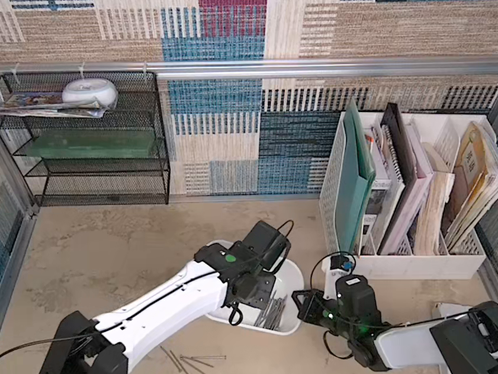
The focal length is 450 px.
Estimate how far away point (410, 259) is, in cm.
99.4
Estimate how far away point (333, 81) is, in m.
1.01
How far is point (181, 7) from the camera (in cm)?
86.7
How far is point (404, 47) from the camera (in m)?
0.95
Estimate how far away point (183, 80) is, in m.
1.00
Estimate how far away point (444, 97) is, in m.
1.05
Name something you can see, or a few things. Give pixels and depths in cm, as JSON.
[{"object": "green tray in shelf", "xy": [95, 145], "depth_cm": 96.3}, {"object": "white desktop file organizer", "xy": [405, 197], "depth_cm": 86.9}, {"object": "green folder in organizer", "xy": [355, 178], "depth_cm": 83.5}, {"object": "black wire mesh shelf", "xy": [76, 138], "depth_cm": 108.9}, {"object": "brown envelopes in organizer", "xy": [484, 175], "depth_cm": 90.7}, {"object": "magazines on black shelf", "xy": [91, 99], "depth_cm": 80.4}]
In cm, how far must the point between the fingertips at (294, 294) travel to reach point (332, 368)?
17.2
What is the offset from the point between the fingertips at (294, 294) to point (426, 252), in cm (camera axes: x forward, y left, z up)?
1.1, -29.3, 9.0
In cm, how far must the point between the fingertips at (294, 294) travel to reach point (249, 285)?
35.0
